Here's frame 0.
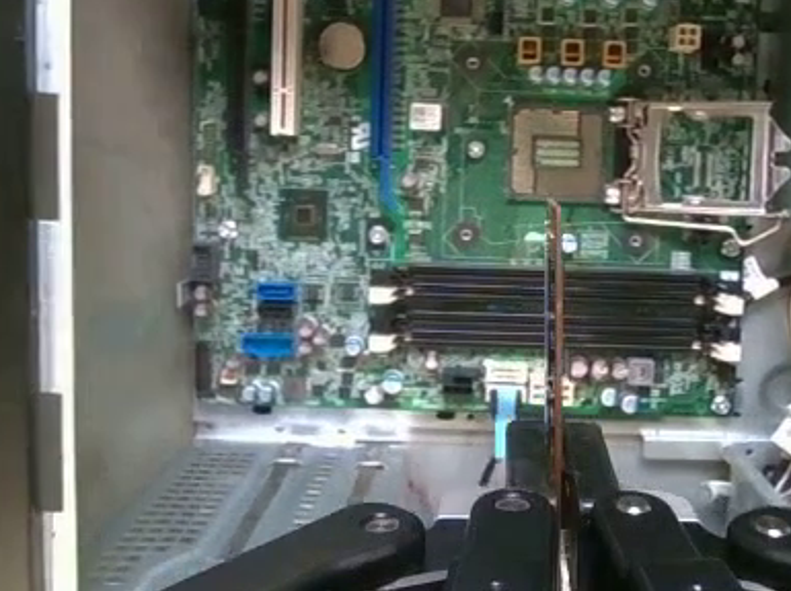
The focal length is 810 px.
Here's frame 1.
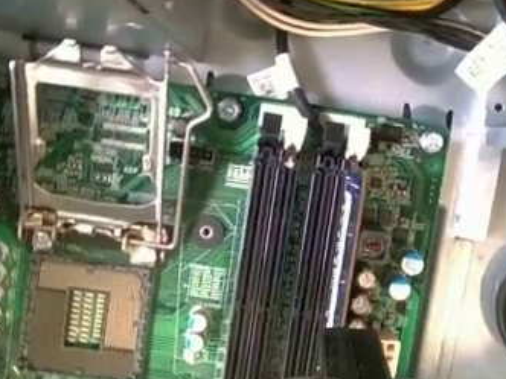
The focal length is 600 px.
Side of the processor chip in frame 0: right.
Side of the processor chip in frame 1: left.
